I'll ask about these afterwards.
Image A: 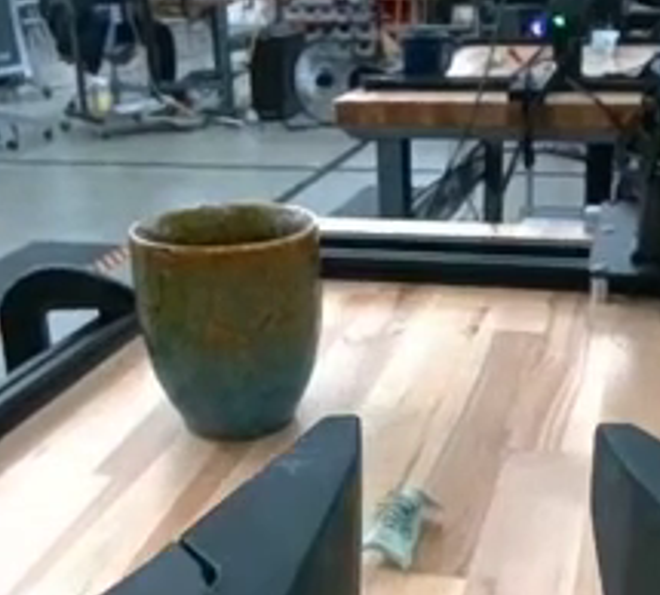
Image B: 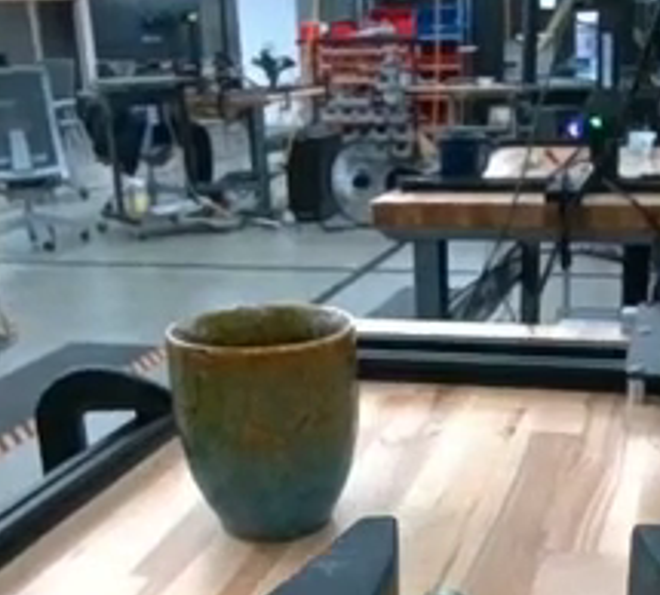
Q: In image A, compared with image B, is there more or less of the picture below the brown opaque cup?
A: more
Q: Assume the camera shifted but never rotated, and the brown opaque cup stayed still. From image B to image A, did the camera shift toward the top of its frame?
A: no
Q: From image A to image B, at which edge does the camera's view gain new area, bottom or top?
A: top
